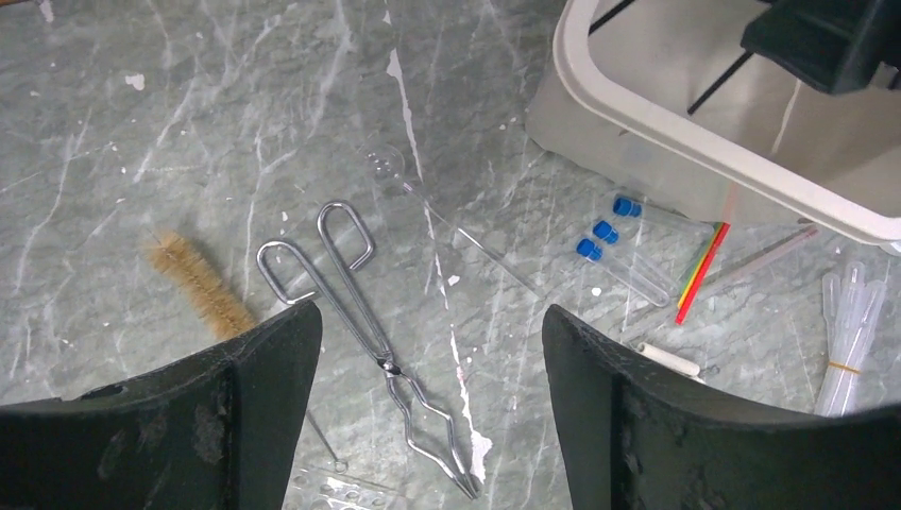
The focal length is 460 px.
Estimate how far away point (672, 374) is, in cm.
8.9
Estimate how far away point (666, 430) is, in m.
0.07
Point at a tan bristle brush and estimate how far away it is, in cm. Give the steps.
Location: (176, 259)
Edges: (188, 297), (216, 272)
Size in the image = √((216 - 188)² + (297 - 272)²) = 38 px
True size ≈ 2.3 cm
Depth = focal length · true size / size in the image = 460 · 2.3 / 38 = 27.8 cm
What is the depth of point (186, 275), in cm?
29.6
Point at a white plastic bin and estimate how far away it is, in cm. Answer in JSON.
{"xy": [693, 156], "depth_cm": 21.8}
